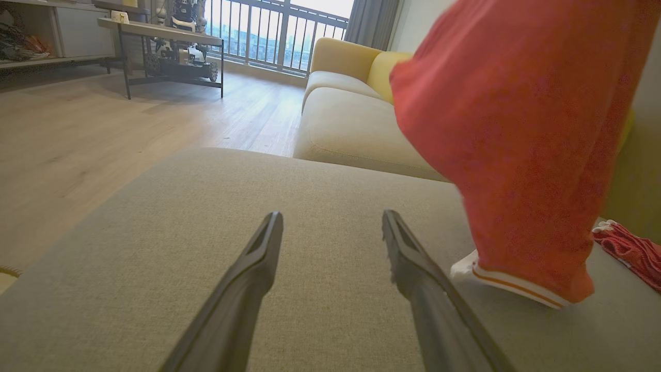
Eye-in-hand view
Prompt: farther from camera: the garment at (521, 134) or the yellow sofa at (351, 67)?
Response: yellow sofa

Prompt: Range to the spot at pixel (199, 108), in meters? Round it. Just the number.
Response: 1.83

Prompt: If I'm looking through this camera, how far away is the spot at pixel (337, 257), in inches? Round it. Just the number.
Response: 11

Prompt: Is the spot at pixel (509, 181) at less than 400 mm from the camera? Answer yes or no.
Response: yes

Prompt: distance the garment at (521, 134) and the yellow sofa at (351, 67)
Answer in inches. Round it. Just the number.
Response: 112

